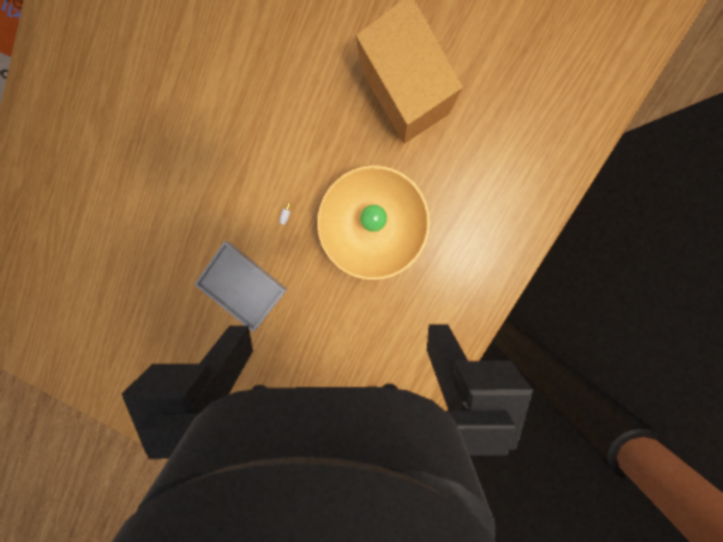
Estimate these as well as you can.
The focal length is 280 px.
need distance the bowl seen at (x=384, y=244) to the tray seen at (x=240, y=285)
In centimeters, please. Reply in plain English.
The distance separating the bowl seen at (x=384, y=244) and the tray seen at (x=240, y=285) is roughly 24.3 cm.
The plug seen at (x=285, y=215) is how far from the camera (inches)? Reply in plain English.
Along the camera's viewing axis, the plug seen at (x=285, y=215) is 16.5 in out.
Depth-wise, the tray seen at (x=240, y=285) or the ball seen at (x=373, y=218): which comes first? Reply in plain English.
Weighing the tray seen at (x=240, y=285) against the ball seen at (x=373, y=218) for camera distance, the nearer is the ball.
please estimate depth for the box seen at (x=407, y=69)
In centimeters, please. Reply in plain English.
The range from the camera to the box seen at (x=407, y=69) is 31.6 cm.
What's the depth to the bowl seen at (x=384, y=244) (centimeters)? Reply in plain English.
From the viewpoint of this photo, the bowl seen at (x=384, y=244) is 41.9 cm away.
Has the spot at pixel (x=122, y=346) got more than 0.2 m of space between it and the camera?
yes
